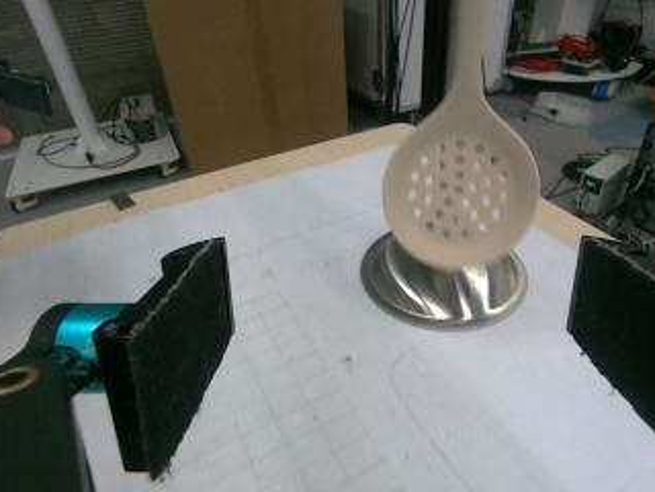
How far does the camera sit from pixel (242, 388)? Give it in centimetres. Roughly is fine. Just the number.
32
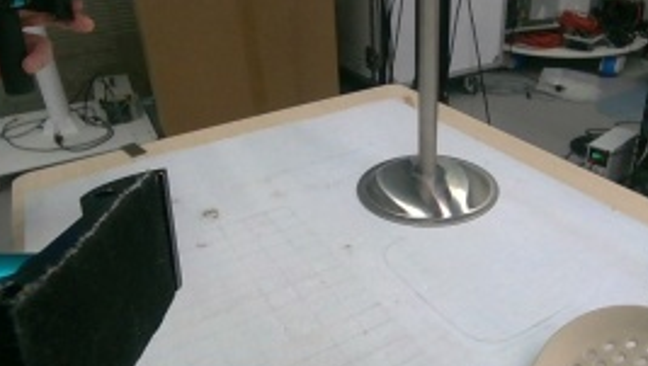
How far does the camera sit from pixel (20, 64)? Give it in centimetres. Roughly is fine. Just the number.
45
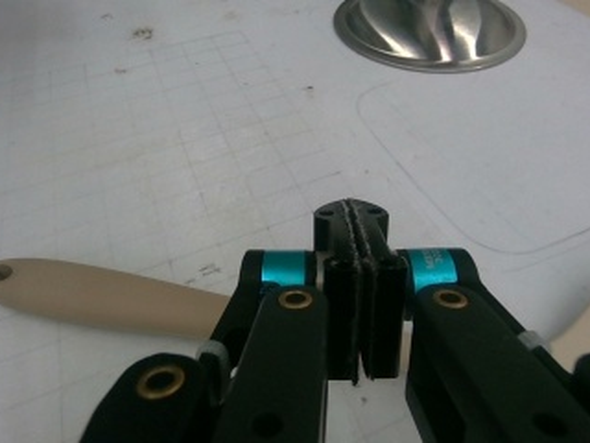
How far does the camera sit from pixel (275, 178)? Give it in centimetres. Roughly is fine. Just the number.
21
